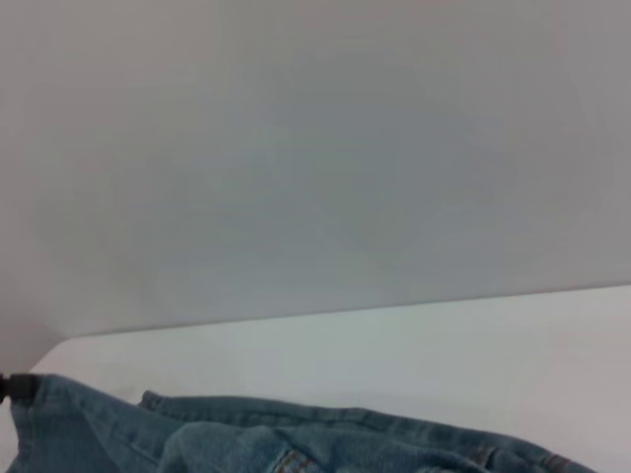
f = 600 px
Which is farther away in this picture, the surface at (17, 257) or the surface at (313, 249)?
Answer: The surface at (17, 257).
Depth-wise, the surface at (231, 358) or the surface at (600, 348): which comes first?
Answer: The surface at (600, 348).
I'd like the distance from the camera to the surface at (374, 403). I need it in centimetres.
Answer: 40.9 cm.
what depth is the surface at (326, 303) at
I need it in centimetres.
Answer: 54.0 cm.
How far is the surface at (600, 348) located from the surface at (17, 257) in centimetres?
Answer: 72.0 cm.
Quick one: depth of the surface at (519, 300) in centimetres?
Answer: 41.8 cm.
